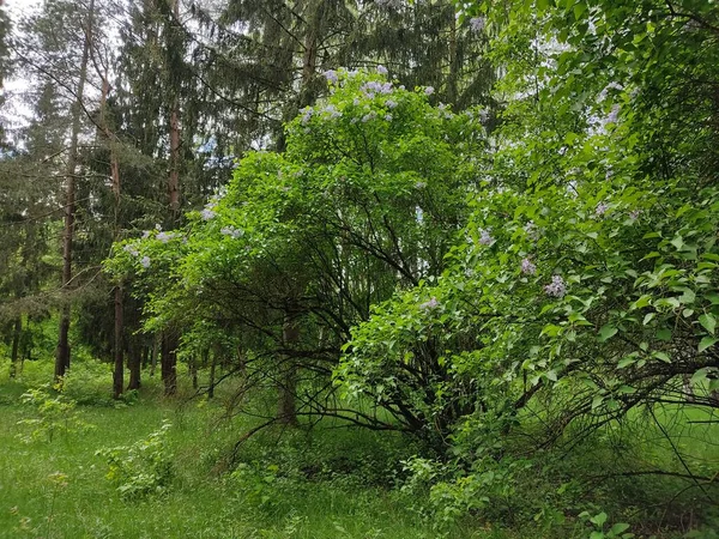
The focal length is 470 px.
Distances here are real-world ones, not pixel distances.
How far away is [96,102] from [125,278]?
19.8ft

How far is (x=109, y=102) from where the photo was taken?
15164mm

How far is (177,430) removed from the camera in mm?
8523

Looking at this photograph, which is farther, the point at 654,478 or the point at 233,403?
the point at 233,403

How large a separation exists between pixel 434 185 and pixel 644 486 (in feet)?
14.1

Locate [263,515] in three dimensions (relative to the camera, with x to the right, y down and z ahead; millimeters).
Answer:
(-980, 2502, 4820)

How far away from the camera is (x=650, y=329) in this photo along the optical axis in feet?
7.52

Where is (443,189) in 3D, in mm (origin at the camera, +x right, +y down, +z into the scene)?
(1206, -1137, 6770)

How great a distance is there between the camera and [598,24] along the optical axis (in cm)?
247

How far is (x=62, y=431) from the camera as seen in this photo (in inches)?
322

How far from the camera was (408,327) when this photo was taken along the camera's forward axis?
146 inches

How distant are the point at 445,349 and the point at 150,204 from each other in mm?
9522

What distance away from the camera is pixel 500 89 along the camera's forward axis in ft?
20.8

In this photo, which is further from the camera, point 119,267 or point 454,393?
point 119,267

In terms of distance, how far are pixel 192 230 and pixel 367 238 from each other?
2.59 m

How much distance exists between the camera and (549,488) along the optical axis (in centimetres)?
392

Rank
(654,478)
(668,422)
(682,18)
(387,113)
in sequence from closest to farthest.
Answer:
(682,18)
(668,422)
(654,478)
(387,113)

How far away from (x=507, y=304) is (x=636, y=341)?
0.76m

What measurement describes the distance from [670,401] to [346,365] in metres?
2.49

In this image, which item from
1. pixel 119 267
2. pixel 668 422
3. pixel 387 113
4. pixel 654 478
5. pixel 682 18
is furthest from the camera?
pixel 119 267

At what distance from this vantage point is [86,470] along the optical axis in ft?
20.7

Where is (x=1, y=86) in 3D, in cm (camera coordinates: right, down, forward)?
(-939, -480, 1245)

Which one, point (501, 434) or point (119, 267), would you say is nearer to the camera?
point (501, 434)
